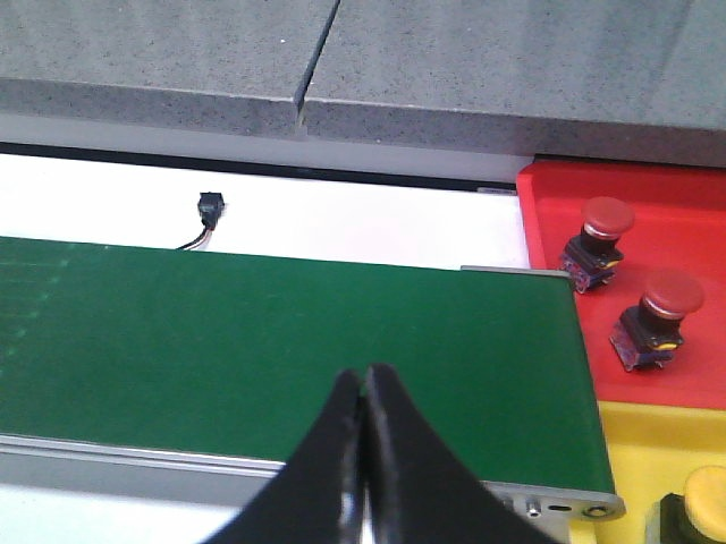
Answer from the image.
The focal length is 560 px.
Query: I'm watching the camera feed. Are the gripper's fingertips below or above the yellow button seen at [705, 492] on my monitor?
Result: above
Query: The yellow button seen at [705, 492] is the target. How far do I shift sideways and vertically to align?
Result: right: 0.169 m; down: 0.137 m
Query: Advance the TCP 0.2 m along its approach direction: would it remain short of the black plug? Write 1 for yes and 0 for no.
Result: 1
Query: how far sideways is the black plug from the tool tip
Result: left: 0.145 m
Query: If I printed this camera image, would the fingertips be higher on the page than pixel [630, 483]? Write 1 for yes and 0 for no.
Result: 1
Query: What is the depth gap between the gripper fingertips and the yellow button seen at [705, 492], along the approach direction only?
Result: 0.125 m
